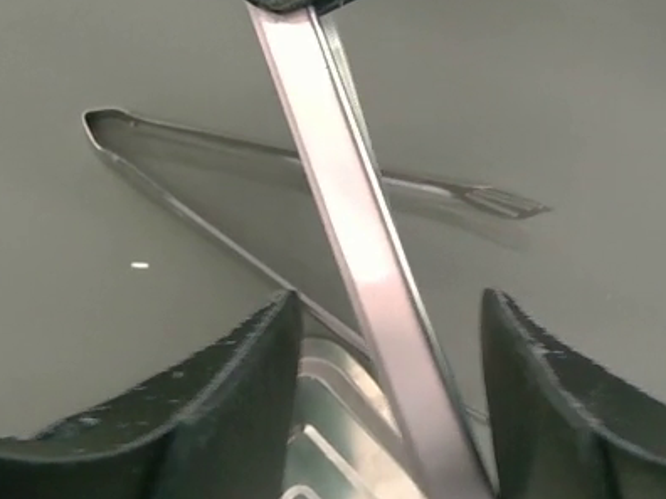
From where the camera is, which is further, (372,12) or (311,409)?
(372,12)

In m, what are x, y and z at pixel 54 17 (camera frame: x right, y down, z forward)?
(-0.138, -0.116, 0.339)

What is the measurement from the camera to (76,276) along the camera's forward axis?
33.2 centimetres

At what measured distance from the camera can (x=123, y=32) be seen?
0.35m

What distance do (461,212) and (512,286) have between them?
0.198 feet

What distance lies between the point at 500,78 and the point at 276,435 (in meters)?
0.37

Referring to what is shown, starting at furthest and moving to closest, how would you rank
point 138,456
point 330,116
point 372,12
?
point 372,12 > point 330,116 > point 138,456

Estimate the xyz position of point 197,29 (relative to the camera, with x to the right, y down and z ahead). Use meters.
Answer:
(-0.073, -0.121, 0.365)

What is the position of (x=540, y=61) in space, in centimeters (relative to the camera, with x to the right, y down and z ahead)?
(14.9, -13.5, 45.4)

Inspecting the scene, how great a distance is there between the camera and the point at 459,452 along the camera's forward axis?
0.401ft

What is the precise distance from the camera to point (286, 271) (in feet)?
1.22

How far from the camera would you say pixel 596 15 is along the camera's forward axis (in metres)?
0.48

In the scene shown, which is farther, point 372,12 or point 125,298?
point 372,12

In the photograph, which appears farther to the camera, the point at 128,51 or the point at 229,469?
the point at 128,51

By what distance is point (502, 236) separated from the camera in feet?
1.40

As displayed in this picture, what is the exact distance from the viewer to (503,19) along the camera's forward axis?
445 millimetres

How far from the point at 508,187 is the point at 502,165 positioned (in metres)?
0.01

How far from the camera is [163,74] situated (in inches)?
14.03

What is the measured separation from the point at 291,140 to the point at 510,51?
178 mm

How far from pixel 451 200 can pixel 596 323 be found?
0.466 feet

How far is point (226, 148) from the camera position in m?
0.36

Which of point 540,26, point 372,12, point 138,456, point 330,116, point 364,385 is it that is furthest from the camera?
point 540,26

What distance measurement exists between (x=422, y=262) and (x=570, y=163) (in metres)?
0.14
